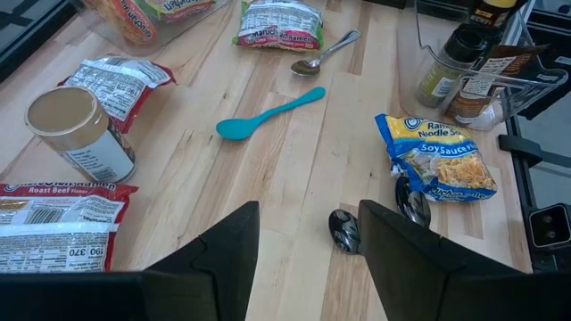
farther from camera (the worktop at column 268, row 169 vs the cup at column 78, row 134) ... The worktop
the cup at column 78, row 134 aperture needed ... 6 centimetres
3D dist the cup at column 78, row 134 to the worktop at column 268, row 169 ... 20 centimetres
